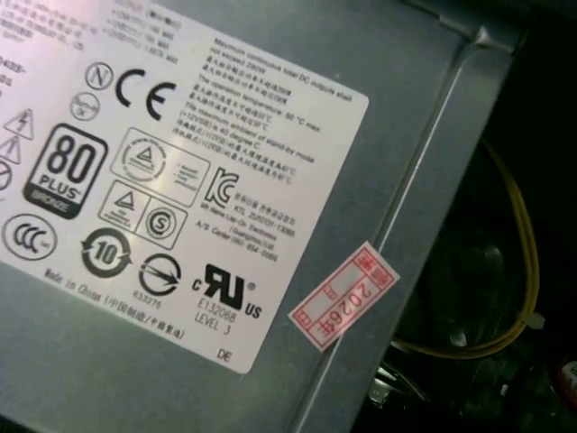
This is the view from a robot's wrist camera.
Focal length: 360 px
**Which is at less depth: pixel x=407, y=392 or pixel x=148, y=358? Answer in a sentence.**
Pixel x=148, y=358 is closer.

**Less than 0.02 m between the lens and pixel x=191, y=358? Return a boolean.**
false

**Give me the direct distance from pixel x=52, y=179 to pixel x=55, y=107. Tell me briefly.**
About 0.010 m apart.

